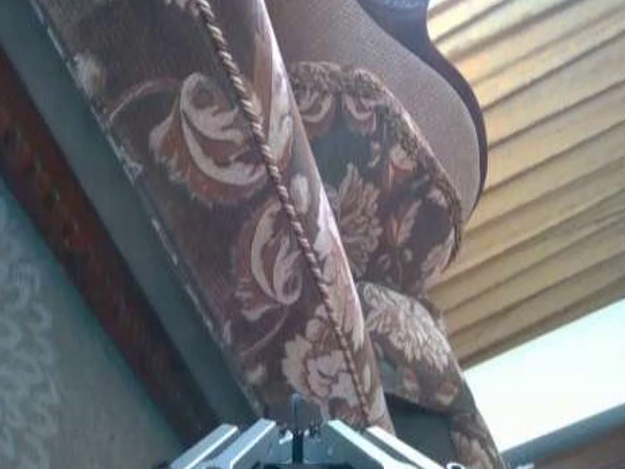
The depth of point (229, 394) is 80 cm.
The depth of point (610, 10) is 224 cm.
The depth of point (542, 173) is 255 cm.
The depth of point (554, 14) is 220 cm.
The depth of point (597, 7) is 222 cm.
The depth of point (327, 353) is 71 cm.
